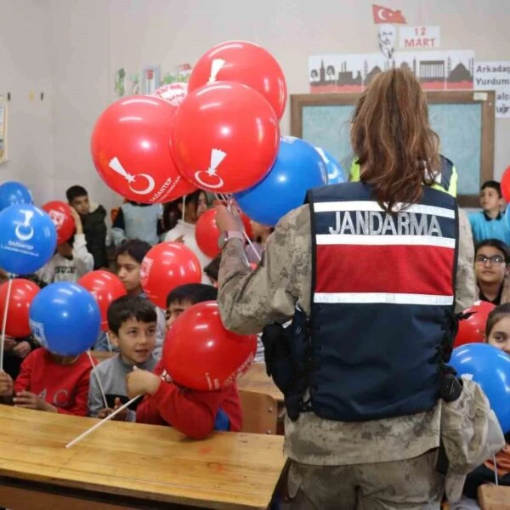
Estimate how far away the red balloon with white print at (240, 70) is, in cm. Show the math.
Edge pixels: (191, 71), (287, 101)
Real size ≈ 28.7 cm
Size in the image = √((287 - 191)² + (101 - 71)²) = 101 px
Focal length ≈ 690 px
Depth = focal length × real size / size in the image = 690 × 28.7 / 101 = 196.1 cm
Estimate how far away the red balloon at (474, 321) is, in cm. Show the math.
Edge pixels: (493, 304), (454, 347)
Real size ≈ 23.0 cm
Size in the image = √((493 - 454)² + (347 - 304)²) = 58 px
Depth = focal length × real size / size in the image = 690 × 23.0 / 58 = 273.6 cm
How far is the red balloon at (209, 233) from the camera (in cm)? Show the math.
Edge pixels: (203, 212), (212, 258)
Real size ≈ 26.7 cm
Size in the image = √((212 - 203)² + (258 - 212)²) = 47 px
Depth = focal length × real size / size in the image = 690 × 26.7 / 47 = 392.0 cm
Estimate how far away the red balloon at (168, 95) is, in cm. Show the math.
Edge pixels: (152, 94), (186, 94)
Real size ≈ 10.6 cm
Size in the image = 186 - 152 = 34 px
Depth = focal length × real size / size in the image = 690 × 10.6 / 34 = 215.1 cm
